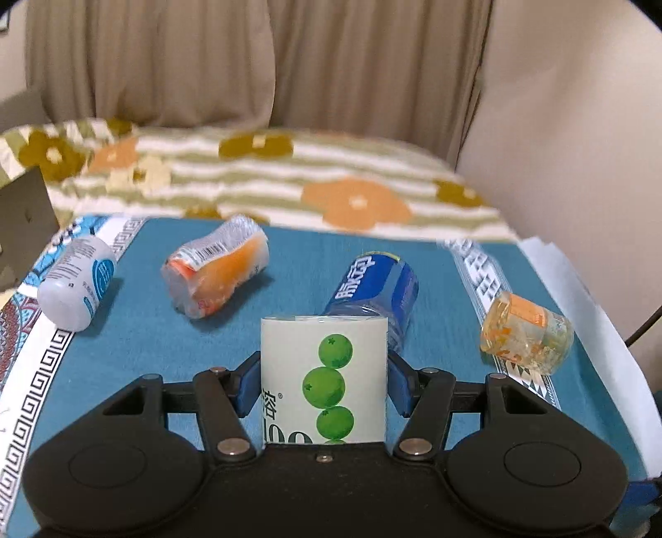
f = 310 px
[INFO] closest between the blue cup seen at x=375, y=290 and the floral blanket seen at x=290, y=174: The blue cup.
